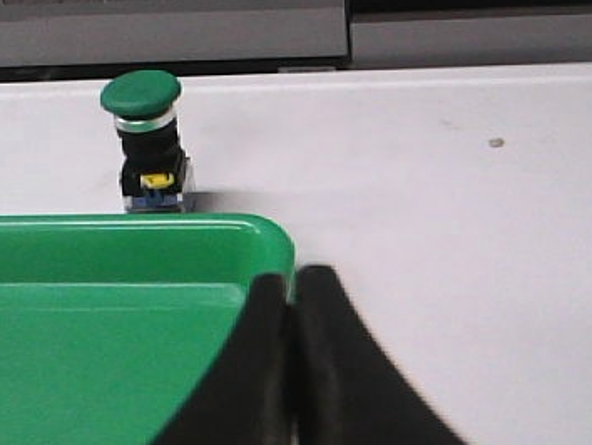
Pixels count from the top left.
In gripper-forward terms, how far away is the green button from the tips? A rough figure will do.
roughly 27 cm
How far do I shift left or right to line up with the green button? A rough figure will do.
7 cm left
